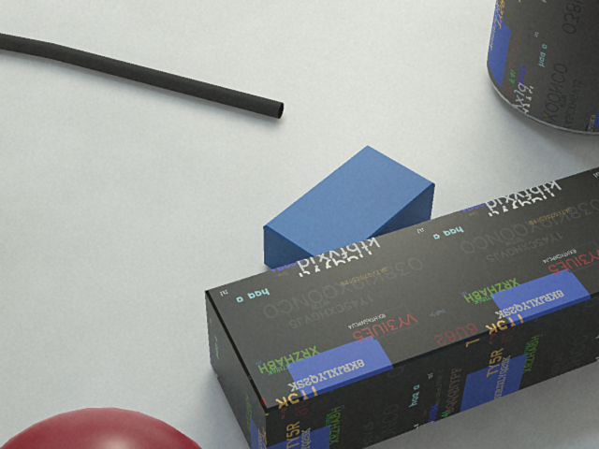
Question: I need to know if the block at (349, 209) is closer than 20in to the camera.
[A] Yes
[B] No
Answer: [A]

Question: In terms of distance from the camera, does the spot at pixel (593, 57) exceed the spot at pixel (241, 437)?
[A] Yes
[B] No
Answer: [A]

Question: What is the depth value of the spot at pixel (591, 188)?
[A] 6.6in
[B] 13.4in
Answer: [B]

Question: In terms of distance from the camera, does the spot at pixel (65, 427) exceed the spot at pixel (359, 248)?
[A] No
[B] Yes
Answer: [A]

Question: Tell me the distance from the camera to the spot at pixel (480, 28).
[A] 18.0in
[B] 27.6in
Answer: [A]

